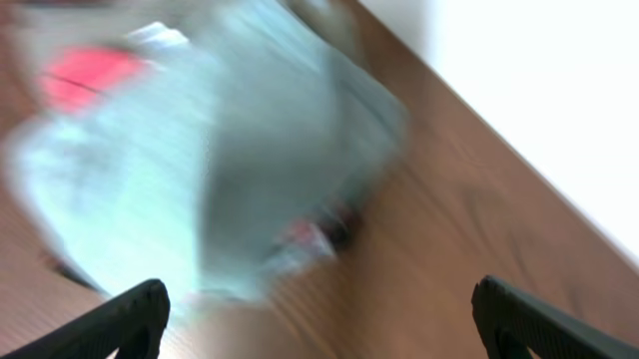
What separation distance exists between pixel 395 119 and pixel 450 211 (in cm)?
13.2

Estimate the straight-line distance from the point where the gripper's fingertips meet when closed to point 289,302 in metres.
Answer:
0.260

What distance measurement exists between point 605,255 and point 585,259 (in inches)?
1.40

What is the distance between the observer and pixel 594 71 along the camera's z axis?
0.931 ft

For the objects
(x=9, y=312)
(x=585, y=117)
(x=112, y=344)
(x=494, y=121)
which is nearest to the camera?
(x=112, y=344)

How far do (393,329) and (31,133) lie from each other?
16.20 inches

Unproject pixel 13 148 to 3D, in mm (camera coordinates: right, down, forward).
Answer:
(-283, -29, 293)

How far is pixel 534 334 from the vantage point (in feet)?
0.229

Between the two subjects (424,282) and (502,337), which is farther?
(424,282)

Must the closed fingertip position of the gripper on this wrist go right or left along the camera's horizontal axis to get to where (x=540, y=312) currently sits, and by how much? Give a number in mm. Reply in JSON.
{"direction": "right", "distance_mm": 48}

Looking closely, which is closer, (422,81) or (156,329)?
(156,329)

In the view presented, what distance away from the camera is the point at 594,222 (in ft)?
1.407

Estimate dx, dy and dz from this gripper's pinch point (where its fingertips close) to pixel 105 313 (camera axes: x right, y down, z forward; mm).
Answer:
(-46, -5, -26)

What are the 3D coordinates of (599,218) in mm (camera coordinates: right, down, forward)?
(360, 50, 417)

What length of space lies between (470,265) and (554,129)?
0.596 ft

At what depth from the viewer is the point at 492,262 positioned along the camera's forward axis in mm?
399

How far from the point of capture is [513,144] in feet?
1.359

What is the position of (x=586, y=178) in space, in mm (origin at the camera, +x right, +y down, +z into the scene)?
(312, -3, 380)

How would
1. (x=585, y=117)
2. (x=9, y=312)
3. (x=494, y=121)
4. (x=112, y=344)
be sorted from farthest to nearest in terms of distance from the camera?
(x=494, y=121) > (x=585, y=117) > (x=9, y=312) > (x=112, y=344)

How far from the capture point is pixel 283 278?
1.110ft

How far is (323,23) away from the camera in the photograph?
1.283 feet

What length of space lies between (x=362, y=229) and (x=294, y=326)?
0.125 metres

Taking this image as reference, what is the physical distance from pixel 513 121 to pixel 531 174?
9.3cm

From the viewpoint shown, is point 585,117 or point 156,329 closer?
point 156,329

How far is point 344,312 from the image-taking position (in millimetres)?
348

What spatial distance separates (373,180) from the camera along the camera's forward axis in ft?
1.242

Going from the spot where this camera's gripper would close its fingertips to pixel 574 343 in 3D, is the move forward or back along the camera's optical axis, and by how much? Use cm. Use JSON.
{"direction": "back", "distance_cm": 3.4}
